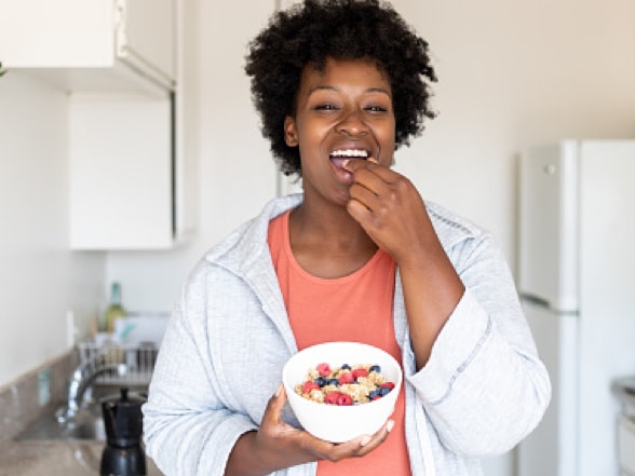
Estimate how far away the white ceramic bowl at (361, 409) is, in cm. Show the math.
Endpoints: (282, 382), (402, 382)
True span: about 14.0 cm
Span in the image = 402 - 282 = 120 px
Focal length: about 880 px
Depth = focal length * true span / span in the image = 880 * 14.0 / 120 = 102.7 cm
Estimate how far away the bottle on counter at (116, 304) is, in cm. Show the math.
Endpoints: (119, 282), (108, 332)
True span: about 18.7 cm
Span in the image = sqrt((119 - 108)^2 + (332 - 282)^2) = 51 px
Depth = focal length * true span / span in the image = 880 * 18.7 / 51 = 322.7 cm
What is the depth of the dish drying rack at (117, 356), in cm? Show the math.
Endpoints: (79, 362), (155, 362)
True span: about 25.6 cm
Span in the image = 155 - 79 = 76 px
Depth = focal length * true span / span in the image = 880 * 25.6 / 76 = 296.4 cm
